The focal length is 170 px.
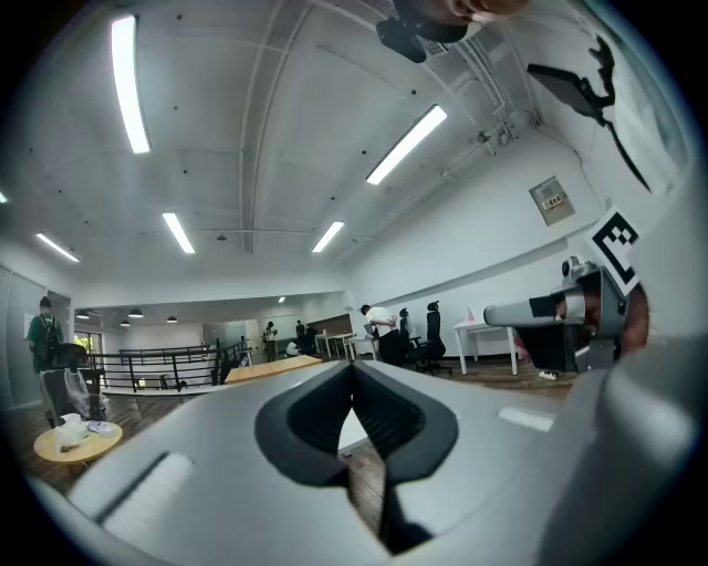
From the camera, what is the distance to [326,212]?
2.86 metres

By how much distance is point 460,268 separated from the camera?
210.9cm

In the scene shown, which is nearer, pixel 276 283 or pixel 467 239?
pixel 467 239

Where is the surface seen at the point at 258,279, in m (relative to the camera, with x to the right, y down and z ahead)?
(-2.045, -0.059, 3.404)

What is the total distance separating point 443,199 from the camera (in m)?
2.20

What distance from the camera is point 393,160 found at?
147.8 cm

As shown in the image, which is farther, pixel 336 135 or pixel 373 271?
pixel 373 271

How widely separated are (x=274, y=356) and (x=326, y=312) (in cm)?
209.0

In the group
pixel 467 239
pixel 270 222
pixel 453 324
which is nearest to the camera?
pixel 467 239

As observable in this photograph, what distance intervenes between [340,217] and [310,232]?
672 millimetres

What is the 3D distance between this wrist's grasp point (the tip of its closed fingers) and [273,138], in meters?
2.28

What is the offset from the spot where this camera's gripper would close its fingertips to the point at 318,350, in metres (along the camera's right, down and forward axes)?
(-1.065, 2.236, 5.041)

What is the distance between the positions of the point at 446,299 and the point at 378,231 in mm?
1883

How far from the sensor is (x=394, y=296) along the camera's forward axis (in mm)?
3179

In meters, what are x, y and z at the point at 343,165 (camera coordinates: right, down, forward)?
(-0.089, -1.575, 1.954)

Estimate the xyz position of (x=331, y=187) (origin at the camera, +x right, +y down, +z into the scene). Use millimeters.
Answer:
(-287, -1448, 2315)

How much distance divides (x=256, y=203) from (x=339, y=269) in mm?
2647

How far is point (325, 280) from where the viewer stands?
418.3 centimetres

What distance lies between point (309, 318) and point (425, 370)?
397.9cm

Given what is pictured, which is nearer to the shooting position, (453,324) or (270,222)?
(453,324)

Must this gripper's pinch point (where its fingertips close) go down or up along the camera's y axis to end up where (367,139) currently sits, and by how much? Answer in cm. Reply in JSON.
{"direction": "up", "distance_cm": 176.9}

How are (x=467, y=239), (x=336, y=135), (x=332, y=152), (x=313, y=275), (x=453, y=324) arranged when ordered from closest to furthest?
(x=336, y=135) < (x=332, y=152) < (x=467, y=239) < (x=453, y=324) < (x=313, y=275)

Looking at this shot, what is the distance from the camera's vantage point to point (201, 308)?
3.95m

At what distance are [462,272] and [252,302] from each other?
5.22 metres

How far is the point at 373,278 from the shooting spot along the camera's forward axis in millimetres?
3643

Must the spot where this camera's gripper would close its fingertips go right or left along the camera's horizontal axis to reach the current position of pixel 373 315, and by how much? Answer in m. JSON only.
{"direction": "right", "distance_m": 0.358}

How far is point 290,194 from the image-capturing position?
2.27m
